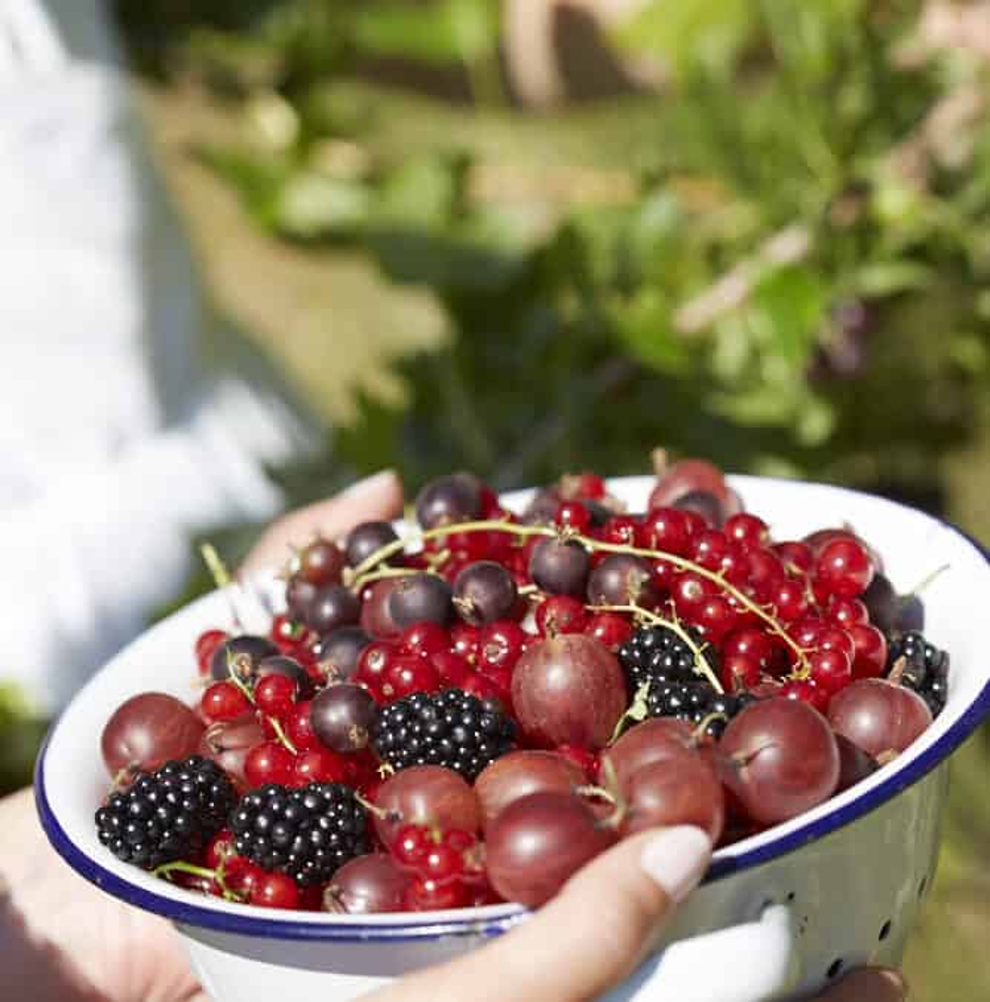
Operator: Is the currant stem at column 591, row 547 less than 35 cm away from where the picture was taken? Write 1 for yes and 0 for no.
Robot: 0
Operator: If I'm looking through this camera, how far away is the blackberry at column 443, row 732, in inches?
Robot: Maybe 17.5 in.
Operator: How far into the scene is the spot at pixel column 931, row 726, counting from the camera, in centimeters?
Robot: Looks like 44.8 cm.
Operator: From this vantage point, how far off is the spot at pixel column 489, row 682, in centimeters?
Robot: Its depth is about 47.5 cm.
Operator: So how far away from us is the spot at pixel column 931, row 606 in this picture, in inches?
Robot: I'd say 20.0 in.
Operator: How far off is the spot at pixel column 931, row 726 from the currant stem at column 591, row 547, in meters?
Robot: About 0.086 m.
